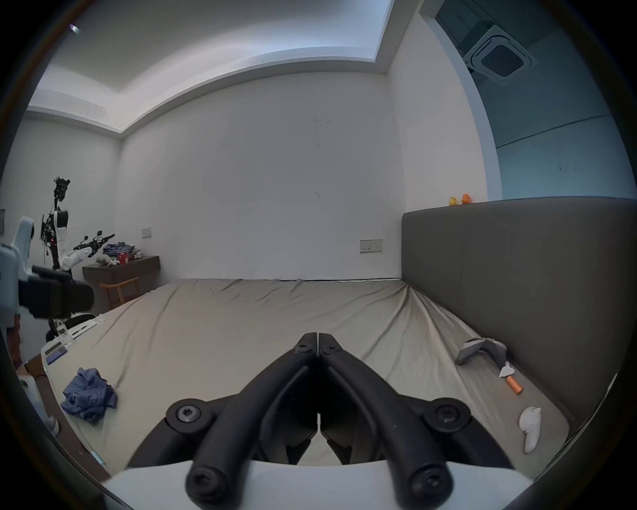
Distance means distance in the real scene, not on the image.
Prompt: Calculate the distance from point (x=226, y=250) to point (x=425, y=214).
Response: 1.45 m

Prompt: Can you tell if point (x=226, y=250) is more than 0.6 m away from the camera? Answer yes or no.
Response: yes

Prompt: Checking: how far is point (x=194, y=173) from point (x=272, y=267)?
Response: 1.10 m

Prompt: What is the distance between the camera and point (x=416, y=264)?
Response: 1.09 m

